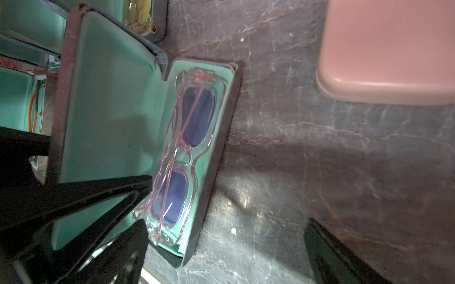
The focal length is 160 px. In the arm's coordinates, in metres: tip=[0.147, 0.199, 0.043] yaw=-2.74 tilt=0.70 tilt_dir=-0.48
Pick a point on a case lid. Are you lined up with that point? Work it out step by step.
Case lid: pixel (387, 56)
Where the gripper would land if lowered vertically: (246, 210)
Gap right in the image ≈ 0.077 m
Gap up in the image ≈ 0.084 m
Image right, in the arm's axes = (cos(yaw), sin(yaw)) = (cos(-2.74), sin(-2.74)) = (-0.920, -0.391)
Image up, in the arm's axes = (-sin(yaw), cos(yaw)) = (0.391, -0.920)
Move = gap right × image right + gap up × image up = 0.077 × (-0.920, -0.391) + 0.084 × (0.391, -0.920) = (-0.038, -0.107) m
Target = tip + move = (0.147, 0.199) + (-0.038, -0.107) = (0.109, 0.092) m
Distance to move = √((-0.038)² + (-0.107)²) = 0.114 m
Lined up (within 0.02 m)? 0.114 ≥ 0.02, so no
